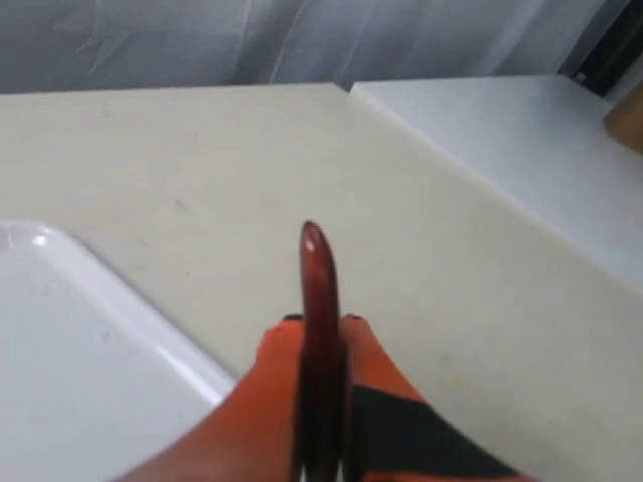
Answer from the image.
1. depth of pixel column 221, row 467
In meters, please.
0.060 meters.
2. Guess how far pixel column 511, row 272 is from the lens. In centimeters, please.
Pixel column 511, row 272 sits about 52.2 centimeters away.
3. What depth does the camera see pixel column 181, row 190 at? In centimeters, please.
41.5 centimeters, roughly.
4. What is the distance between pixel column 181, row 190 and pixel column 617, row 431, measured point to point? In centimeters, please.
Approximately 39.8 centimeters.
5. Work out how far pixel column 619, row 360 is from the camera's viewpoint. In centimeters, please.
About 47.1 centimeters from the camera.
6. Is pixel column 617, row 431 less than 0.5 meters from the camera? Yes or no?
Yes.
